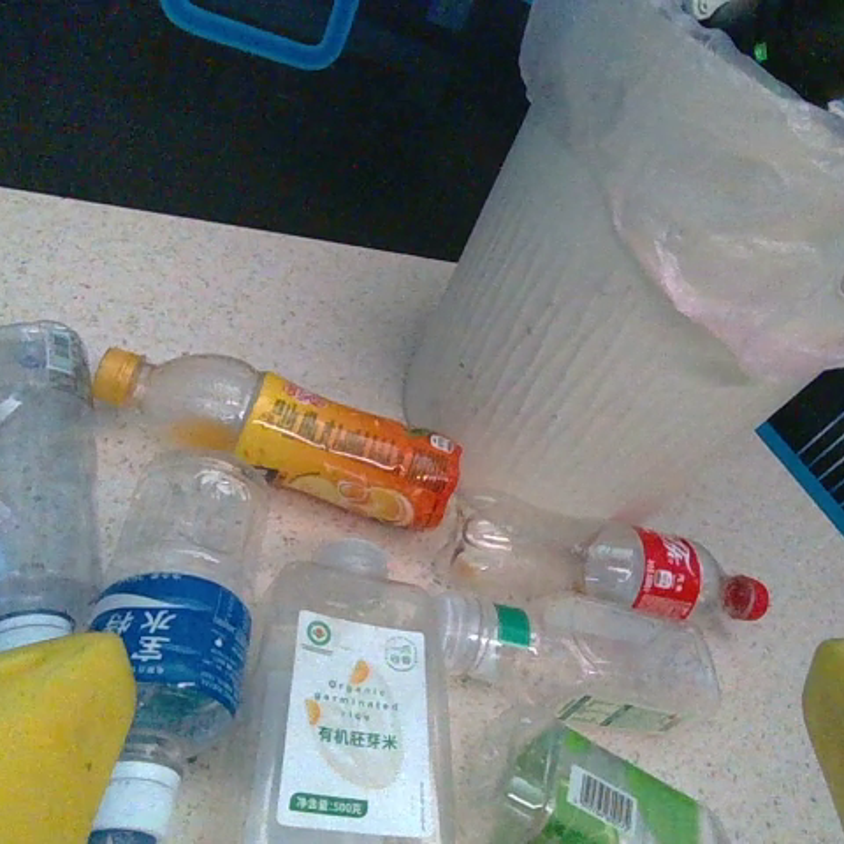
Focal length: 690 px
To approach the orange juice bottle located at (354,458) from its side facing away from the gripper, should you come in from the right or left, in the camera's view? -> Left.
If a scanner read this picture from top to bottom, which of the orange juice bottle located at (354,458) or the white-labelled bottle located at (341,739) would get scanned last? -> The white-labelled bottle.
